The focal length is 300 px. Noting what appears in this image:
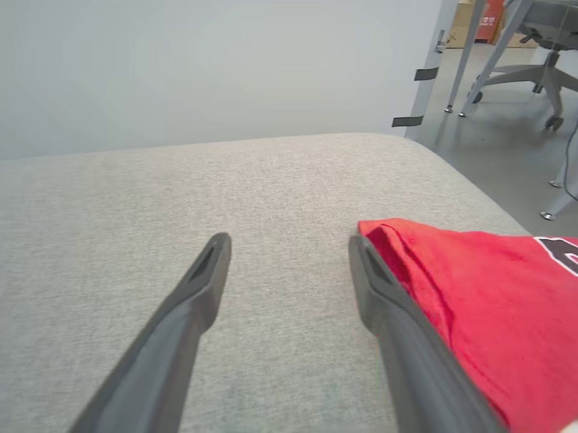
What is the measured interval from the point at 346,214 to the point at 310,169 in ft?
0.266

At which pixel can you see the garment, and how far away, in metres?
(526, 300), 0.166 metres

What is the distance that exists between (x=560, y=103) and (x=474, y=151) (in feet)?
1.516

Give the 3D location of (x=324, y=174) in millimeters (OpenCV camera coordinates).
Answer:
(38, -45, 318)

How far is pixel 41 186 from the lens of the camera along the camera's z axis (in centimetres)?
28.3

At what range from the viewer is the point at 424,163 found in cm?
36.1

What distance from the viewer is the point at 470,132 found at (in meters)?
1.416

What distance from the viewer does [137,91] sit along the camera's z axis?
510 millimetres

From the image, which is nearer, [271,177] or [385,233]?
[385,233]

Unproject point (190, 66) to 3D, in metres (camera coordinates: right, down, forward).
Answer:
(-0.168, -0.257, 0.497)

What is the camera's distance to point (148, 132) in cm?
56.0

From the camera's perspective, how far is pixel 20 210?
0.251 meters

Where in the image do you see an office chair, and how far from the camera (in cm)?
[550, 24], 110.6 cm

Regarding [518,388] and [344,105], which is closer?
[518,388]

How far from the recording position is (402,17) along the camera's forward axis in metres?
0.498

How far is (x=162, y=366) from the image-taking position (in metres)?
0.062

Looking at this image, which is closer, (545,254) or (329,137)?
(545,254)

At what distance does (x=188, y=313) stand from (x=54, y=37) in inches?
23.05

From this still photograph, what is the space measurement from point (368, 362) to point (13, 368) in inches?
7.73
